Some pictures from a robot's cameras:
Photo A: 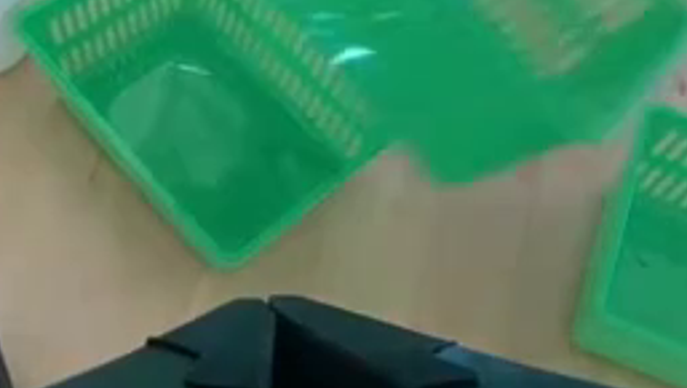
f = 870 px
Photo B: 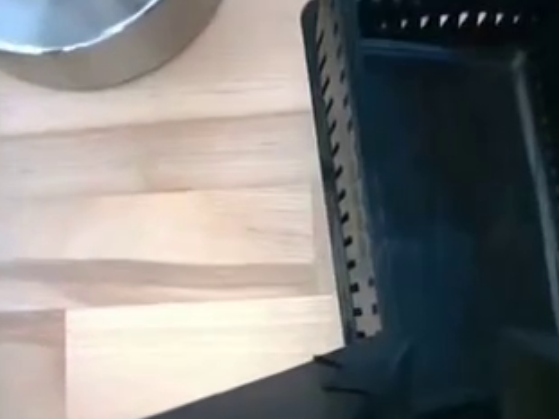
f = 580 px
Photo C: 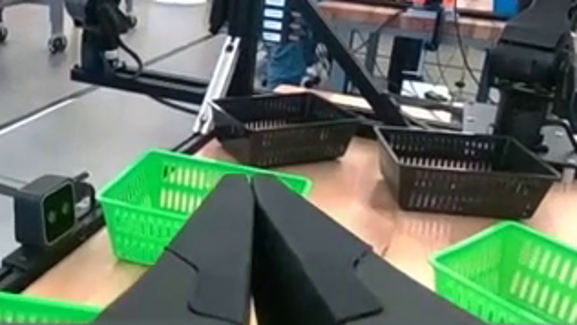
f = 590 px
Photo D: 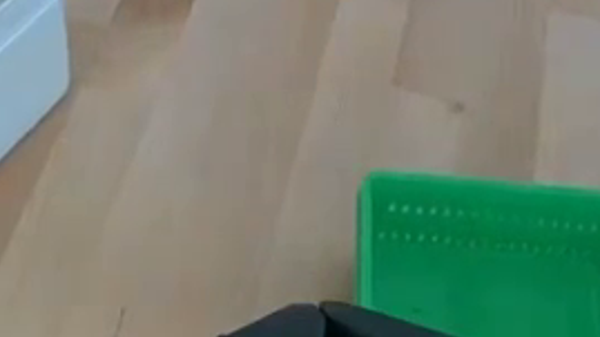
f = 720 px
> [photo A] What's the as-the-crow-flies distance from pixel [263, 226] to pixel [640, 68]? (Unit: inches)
Around 7.2 inches, point to point.
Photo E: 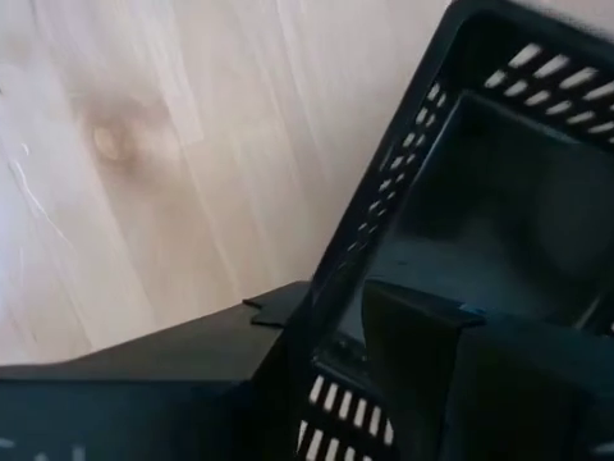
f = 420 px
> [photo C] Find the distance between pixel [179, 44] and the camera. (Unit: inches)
167.1 inches from the camera.
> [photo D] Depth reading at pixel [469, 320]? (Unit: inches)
That's 15.3 inches.
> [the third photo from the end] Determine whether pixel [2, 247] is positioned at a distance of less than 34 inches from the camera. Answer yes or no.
no
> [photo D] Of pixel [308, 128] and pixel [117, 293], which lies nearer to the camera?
Pixel [117, 293] is closer.
